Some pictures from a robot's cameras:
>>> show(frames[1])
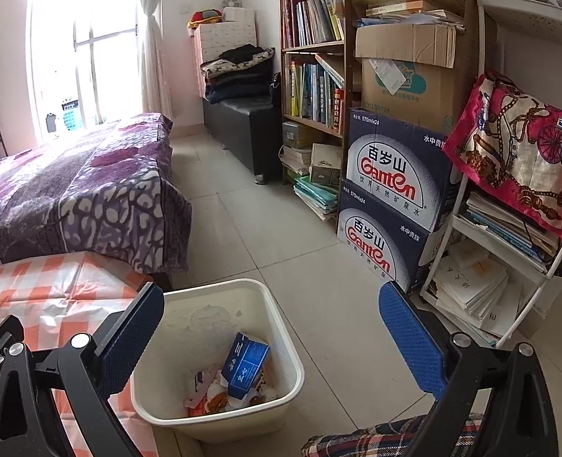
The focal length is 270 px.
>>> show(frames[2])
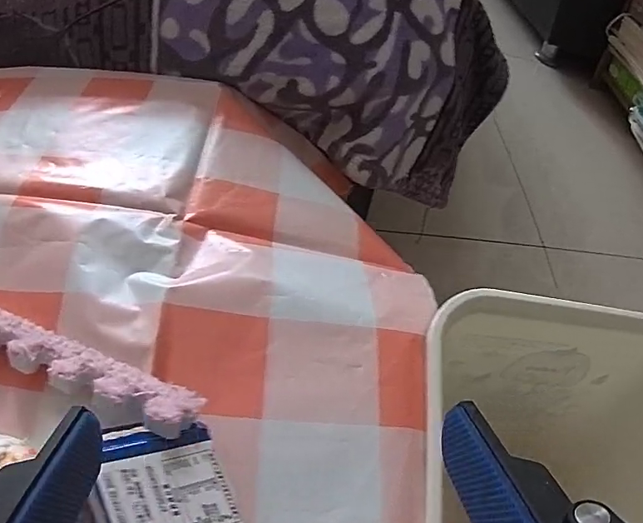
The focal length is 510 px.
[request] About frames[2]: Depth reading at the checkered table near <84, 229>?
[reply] I'd estimate 27.2 centimeters.
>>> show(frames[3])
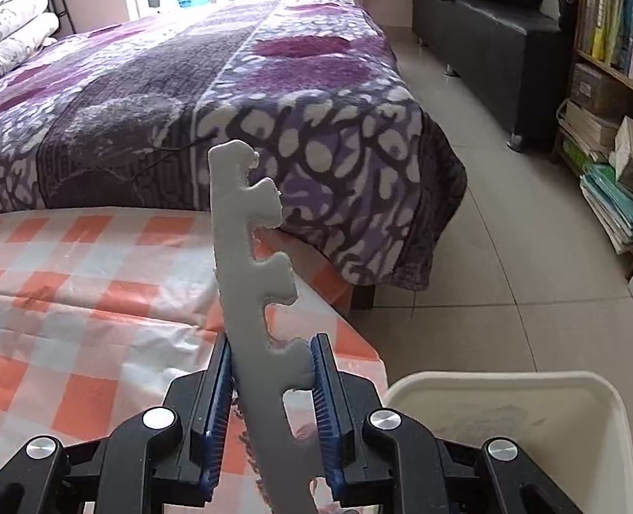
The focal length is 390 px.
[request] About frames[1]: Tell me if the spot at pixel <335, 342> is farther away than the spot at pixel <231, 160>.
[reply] No.
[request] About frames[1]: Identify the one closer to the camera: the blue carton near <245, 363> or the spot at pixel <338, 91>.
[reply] The closer one is the blue carton near <245, 363>.
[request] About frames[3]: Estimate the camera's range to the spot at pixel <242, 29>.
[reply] It's about 81.7 centimeters away.
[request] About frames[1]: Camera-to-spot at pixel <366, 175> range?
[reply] It's about 74.0 centimeters away.
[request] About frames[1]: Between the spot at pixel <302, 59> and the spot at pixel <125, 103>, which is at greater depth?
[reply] The spot at pixel <125, 103>, I'd say.
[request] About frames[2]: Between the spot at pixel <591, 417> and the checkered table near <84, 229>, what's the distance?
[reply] approx 41.2 centimeters
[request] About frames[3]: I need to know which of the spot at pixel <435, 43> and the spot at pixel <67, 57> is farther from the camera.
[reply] The spot at pixel <435, 43>, I'd say.
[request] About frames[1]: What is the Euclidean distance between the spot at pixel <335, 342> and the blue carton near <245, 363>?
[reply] Somewhere around 26.6 centimeters.
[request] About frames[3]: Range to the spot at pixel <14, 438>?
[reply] Depth: 22.6 centimeters.
